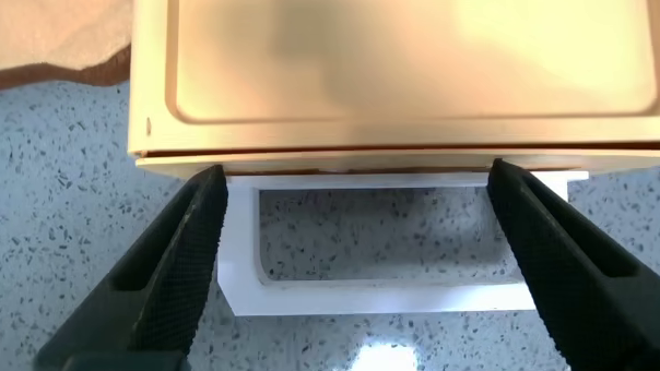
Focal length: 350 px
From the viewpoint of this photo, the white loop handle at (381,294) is 5.5 inches away.
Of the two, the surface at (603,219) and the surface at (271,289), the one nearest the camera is the surface at (271,289).
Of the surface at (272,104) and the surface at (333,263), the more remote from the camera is the surface at (333,263).
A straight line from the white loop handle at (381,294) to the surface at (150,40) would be 4.9 inches long.
